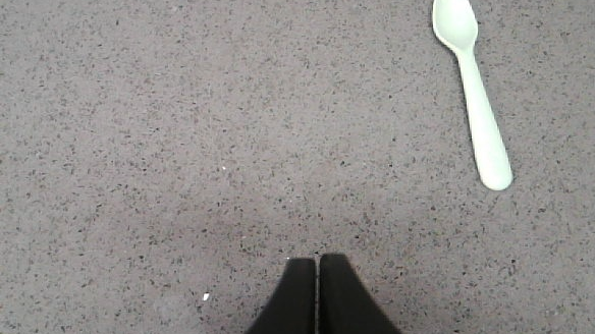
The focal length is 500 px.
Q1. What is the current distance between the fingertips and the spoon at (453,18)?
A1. 30.4 centimetres.

